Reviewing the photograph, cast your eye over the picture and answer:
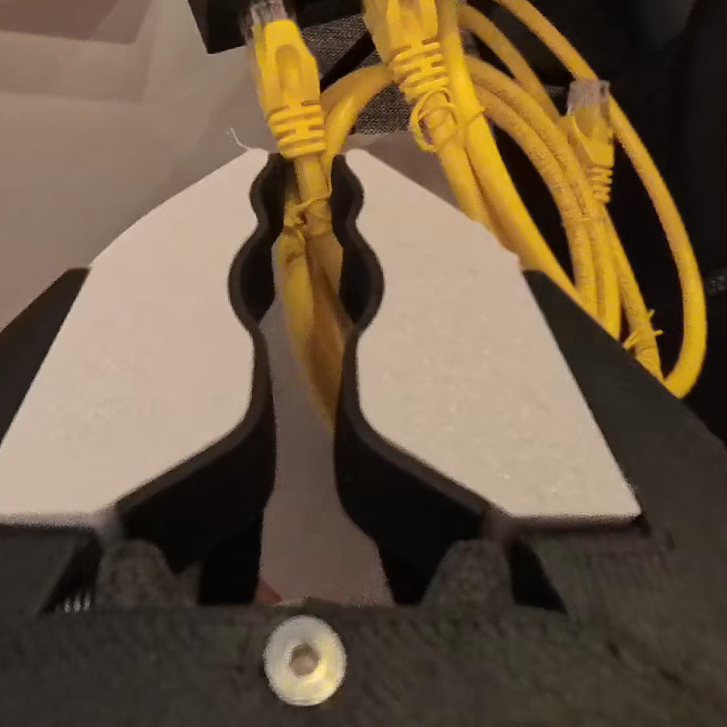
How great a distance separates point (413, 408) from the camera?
0.077 m

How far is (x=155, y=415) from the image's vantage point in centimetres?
7.4

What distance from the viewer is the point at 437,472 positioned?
72 mm

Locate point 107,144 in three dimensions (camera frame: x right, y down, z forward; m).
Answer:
(-0.132, -0.114, 0.303)

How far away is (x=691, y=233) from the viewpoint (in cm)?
29.0

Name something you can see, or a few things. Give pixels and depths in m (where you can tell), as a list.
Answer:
- loose plug (590,114): 0.186 m
- yellow ethernet cord (302,231)

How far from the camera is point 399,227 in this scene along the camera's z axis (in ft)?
0.331

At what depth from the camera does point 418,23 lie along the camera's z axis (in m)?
0.131

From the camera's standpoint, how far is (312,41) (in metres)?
1.151

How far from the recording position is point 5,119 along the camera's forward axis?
28.2cm
